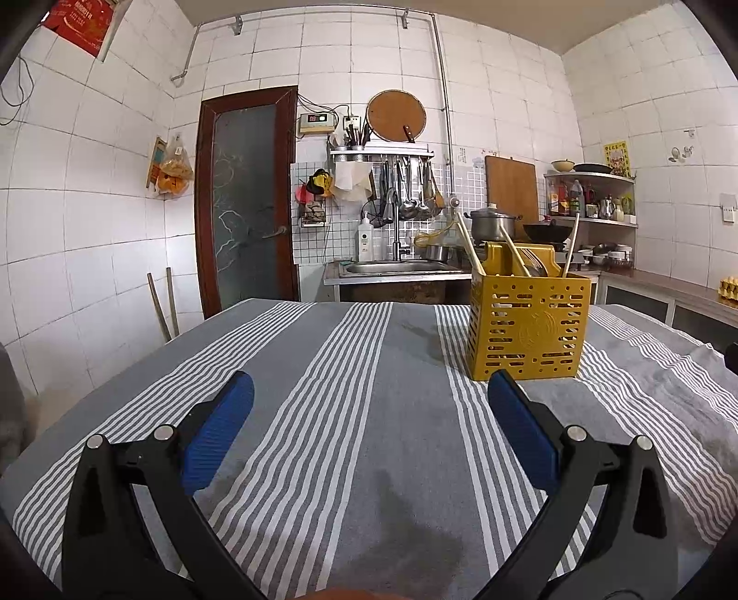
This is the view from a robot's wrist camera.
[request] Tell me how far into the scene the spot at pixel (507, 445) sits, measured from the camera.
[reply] Around 0.20 m.
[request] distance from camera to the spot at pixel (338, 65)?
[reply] Around 1.36 m.
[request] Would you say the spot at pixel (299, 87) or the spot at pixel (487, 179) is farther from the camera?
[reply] The spot at pixel (487, 179).
